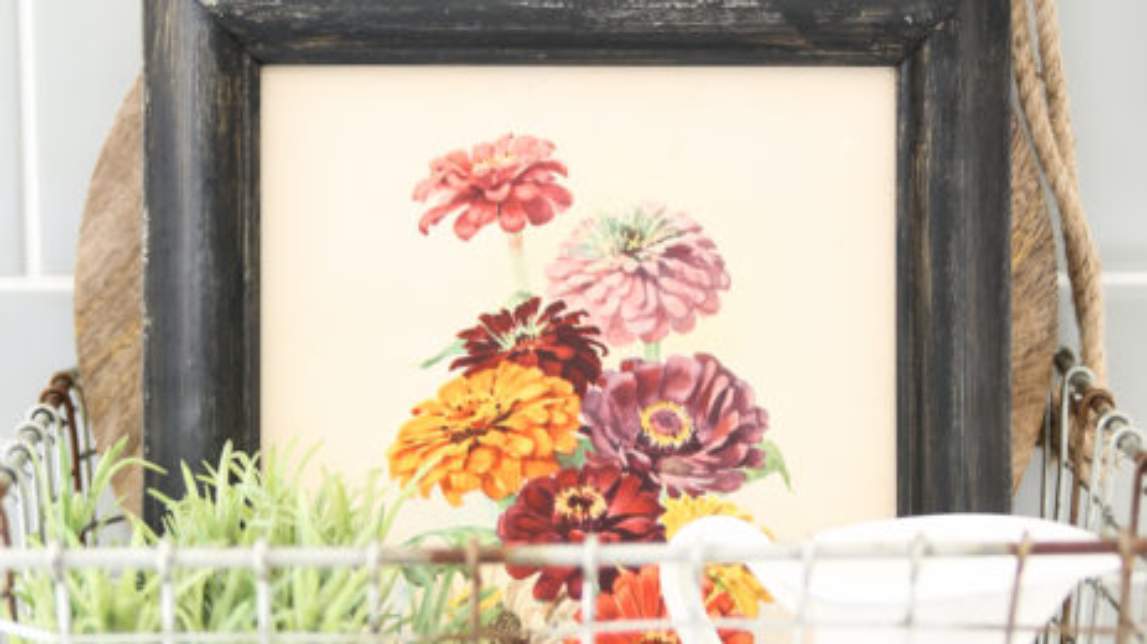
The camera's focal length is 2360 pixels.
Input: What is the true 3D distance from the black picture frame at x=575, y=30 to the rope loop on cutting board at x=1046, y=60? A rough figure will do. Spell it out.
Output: seventeen centimetres
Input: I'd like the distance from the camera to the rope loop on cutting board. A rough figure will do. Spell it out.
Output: eighty-two centimetres
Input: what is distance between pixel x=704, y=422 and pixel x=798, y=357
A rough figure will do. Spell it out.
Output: four centimetres
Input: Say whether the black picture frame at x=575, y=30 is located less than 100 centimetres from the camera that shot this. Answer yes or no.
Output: yes
